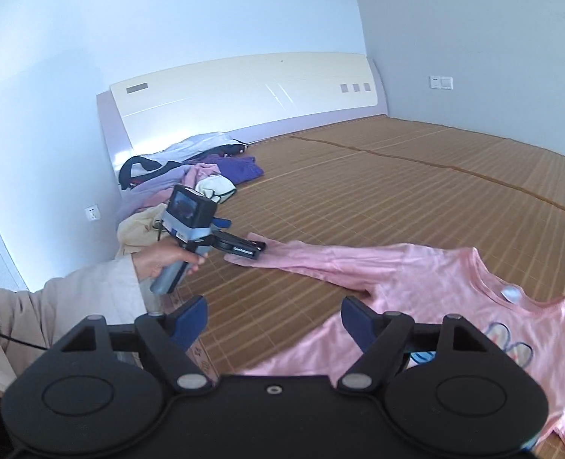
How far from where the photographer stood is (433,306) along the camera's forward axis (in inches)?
12.40

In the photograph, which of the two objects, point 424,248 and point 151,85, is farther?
point 151,85

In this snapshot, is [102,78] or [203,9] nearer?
[102,78]

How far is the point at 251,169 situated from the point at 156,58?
2.735ft

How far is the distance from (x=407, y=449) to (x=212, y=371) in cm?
31.8

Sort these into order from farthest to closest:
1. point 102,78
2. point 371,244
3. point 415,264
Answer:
point 102,78 → point 371,244 → point 415,264

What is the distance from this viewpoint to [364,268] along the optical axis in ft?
1.317

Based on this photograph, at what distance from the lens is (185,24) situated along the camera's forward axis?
42.55 inches

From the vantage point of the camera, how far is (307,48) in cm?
150.2

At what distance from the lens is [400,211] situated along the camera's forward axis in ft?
1.859

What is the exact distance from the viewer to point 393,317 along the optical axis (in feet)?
0.284

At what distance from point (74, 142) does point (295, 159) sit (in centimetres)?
103.4

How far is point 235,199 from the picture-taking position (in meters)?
0.776

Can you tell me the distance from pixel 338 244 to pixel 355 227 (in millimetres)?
64

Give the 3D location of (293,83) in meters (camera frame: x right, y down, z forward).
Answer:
(0.070, -0.836, 1.452)

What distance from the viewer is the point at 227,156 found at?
120.7cm

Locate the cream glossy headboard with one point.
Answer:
[246, 89]

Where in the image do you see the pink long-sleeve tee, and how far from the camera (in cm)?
(445,288), 33.0 cm

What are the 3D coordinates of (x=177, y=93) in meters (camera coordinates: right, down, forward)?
(-0.494, -0.654, 1.156)
